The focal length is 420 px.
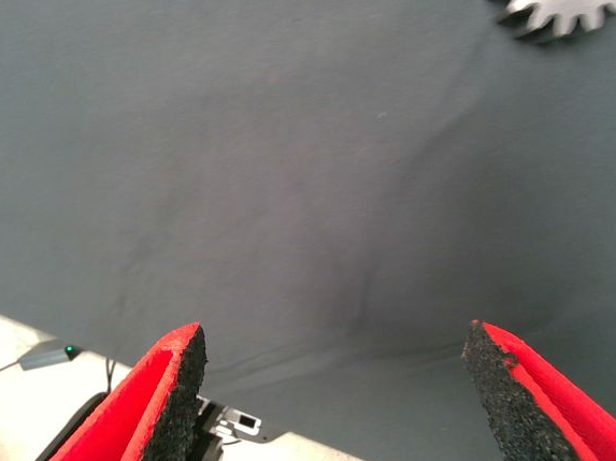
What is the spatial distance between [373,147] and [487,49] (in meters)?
0.054

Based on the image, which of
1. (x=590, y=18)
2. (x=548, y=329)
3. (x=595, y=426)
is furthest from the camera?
(x=548, y=329)

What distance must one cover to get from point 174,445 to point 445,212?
5.41 inches

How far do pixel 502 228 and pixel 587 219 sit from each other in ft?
0.104

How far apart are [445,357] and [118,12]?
0.208 metres

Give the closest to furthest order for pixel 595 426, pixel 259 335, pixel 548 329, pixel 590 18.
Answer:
pixel 595 426
pixel 590 18
pixel 548 329
pixel 259 335

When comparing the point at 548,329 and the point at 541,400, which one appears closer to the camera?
the point at 541,400

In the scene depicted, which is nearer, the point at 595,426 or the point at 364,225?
the point at 595,426

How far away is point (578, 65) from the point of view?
0.150m

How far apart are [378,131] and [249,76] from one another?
0.187ft

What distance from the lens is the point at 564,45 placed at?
0.149m

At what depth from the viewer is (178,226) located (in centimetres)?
19.6

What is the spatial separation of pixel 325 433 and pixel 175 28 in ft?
0.681

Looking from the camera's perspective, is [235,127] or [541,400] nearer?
[541,400]

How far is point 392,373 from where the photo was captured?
20.1 cm

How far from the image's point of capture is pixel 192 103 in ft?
0.580

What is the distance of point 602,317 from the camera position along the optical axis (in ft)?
0.577

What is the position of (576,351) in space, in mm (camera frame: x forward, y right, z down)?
(182, 119, 54)

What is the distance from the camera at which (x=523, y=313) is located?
0.181 m

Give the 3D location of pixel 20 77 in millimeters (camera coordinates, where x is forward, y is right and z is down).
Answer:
(186, -131, -70)

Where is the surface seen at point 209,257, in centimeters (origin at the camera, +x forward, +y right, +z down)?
(19.8, -4.8, 1.3)

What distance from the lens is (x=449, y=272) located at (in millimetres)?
181

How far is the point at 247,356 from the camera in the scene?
8.37 inches
